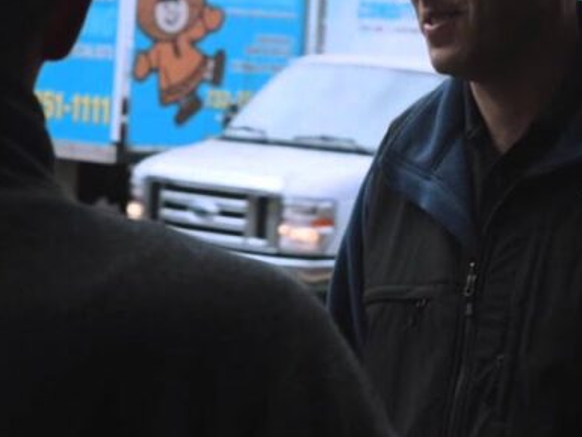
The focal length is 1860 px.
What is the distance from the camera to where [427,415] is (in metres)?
2.68

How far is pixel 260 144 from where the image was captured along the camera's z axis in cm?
1248

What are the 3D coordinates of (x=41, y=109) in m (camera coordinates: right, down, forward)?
(-0.19, -0.08, 1.41)

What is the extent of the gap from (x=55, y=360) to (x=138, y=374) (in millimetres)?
57

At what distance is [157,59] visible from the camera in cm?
1672

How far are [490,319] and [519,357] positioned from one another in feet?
0.25

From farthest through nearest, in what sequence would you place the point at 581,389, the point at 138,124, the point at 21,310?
the point at 138,124 > the point at 581,389 > the point at 21,310

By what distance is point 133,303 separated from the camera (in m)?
1.27

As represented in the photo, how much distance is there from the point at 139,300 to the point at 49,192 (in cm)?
13

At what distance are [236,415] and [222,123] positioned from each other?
15236 mm

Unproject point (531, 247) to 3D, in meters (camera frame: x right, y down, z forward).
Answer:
(0.34, 0.04, 2.65)

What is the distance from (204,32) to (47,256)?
15.9m

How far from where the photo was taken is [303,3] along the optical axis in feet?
59.5

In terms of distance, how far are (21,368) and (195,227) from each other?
1087 cm

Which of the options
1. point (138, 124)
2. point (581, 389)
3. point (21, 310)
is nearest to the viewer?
point (21, 310)

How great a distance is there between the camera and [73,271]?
1.28m

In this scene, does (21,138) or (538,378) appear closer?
(21,138)

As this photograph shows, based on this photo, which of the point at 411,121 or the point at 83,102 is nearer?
the point at 411,121

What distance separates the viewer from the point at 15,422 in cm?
125

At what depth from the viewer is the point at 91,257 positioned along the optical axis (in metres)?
1.29

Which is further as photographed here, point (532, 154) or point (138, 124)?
point (138, 124)

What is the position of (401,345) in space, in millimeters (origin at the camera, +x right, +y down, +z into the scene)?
(161, 186, 2758)

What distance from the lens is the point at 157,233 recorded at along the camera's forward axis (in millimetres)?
1331
